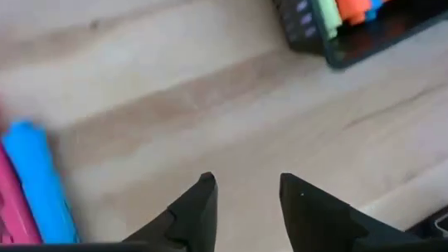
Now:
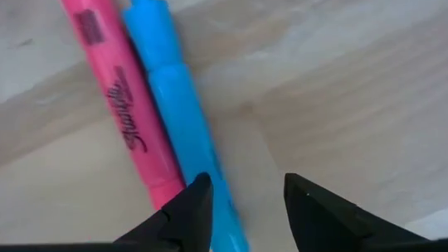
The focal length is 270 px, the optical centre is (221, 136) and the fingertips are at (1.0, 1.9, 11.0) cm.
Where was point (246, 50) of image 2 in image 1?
[108, 158]
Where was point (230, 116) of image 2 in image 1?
[93, 206]
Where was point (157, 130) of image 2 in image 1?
[27, 221]
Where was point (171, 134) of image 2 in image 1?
[38, 224]
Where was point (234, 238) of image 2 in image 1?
out of view
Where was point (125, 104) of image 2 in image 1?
out of view
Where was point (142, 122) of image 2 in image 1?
[11, 218]
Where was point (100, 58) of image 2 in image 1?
out of view
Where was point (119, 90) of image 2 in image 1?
out of view
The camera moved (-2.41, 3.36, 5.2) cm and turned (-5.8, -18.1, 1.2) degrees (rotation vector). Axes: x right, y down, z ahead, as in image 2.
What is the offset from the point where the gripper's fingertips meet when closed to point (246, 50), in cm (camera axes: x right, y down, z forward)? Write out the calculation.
In image 1: (108, 158)
Lens distortion: small
Without the rotation = (108, 158) rotated by (5.8, 18.1, -1.2) degrees = (200, 131)
Disparity in y = 131 - 50 = 81 px
Pixels from centre = 131 - 136 = -5 px
Depth = (focal length × move down - pixels from centre × move ahead) / disparity = (270 × 3.36 - (-5) × 5.2) / 81 = (907.2 - (-26)) / 81 = 933.2 / 81 = 11.5 cm
Right of the camera = (x - centre x) × depth / focal length = (246 - 221) × 11.5 / 270 = 1.1 cm
Down from the camera = (y - centre y) × depth / focal length = (50 - 136) × 11.5 / 270 = -3.7 cm
From the fingertips = (right, down, depth) - fingertips = (1.1, -3.7, 11.5) - (1.0, 1.9, 11.0) = (0.1, -5.6, 0.5) cm
If I closed now, would that point be between the fingertips? no
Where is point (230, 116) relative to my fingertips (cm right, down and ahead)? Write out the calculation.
In image 1: (93, 206)
Lens distortion: small
Without the rotation = (93, 206) rotated by (5.8, 18.1, -1.2) degrees = (189, 174)
Disparity in y = 174 - 116 = 58 px
Pixels from centre = 174 - 136 = 38 px
Depth = (focal length × move down - pixels from centre × move ahead) / disparity = (270 × 3.36 - 38 × 5.2) / 58 = (907.2 - 197.6) / 58 = 709.6 / 58 = 12.2 cm
Right of the camera = (x - centre x) × depth / focal length = (230 - 221) × 12.2 / 270 = 0.4 cm
Down from the camera = (y - centre y) × depth / focal length = (116 - 136) × 12.2 / 270 = -0.9 cm
From the fingertips = (right, down, depth) - fingertips = (0.4, -0.9, 12.2) - (1.0, 1.9, 11.0) = (-0.6, -2.8, 1.2) cm
If I closed now, would that point be between the fingertips? no
